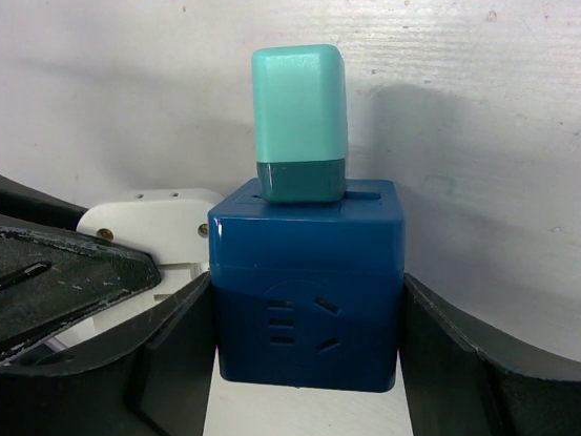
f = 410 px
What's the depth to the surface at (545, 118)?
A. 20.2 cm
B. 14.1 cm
B. 14.1 cm
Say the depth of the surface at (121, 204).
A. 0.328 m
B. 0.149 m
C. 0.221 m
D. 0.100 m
B. 0.149 m
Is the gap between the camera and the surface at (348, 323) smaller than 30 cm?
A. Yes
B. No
A. Yes
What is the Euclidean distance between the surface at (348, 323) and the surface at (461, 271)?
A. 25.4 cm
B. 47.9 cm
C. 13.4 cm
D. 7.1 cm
D. 7.1 cm
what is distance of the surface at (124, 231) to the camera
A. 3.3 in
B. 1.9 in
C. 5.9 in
C. 5.9 in
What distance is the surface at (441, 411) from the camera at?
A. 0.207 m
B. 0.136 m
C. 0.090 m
C. 0.090 m
